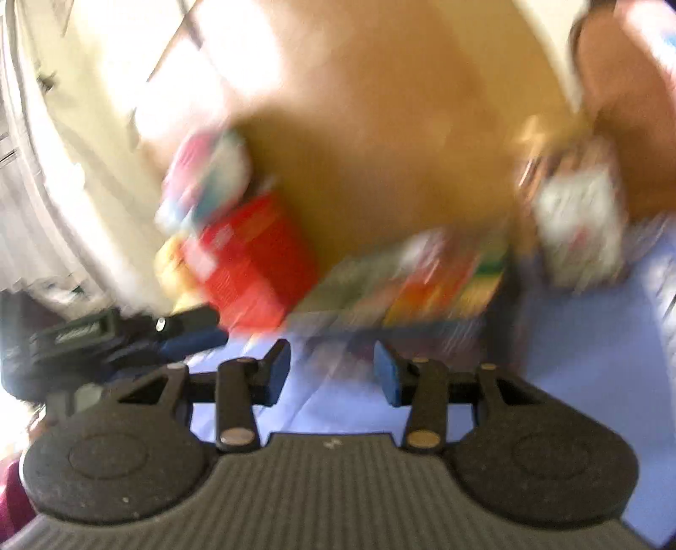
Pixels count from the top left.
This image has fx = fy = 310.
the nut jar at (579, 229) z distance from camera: 0.192 meters
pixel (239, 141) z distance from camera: 0.426 meters
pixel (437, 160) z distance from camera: 0.328 meters
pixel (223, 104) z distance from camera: 0.425 meters
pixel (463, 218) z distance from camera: 0.356 meters
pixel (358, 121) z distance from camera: 0.344 meters
